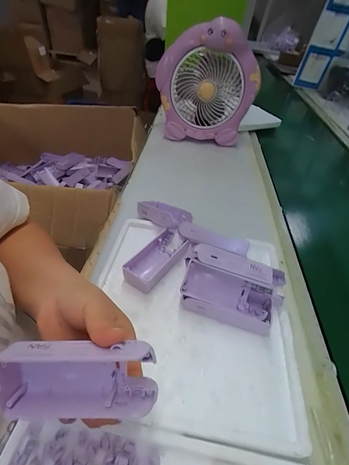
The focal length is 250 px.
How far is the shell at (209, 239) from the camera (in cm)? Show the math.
Endpoints: (177, 228), (247, 251)
Actual span: about 10.7 cm
Span in pixels = sqrt((247 - 177)^2 + (251 - 228)^2) = 74 px
Depth = focal length * actual span / span in pixels = 250 * 10.7 / 74 = 36.1 cm
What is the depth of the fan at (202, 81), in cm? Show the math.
Endpoints: (221, 16), (221, 145)
Actual span: about 35.3 cm
Span in pixels = 145 - 16 = 129 px
Depth = focal length * actual span / span in pixels = 250 * 35.3 / 129 = 68.4 cm
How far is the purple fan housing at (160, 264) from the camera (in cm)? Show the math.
Endpoints: (178, 233), (129, 284)
Actual span: about 10.2 cm
Span in pixels = sqrt((178 - 129)^2 + (284 - 233)^2) = 71 px
Depth = focal length * actual span / span in pixels = 250 * 10.2 / 71 = 35.9 cm
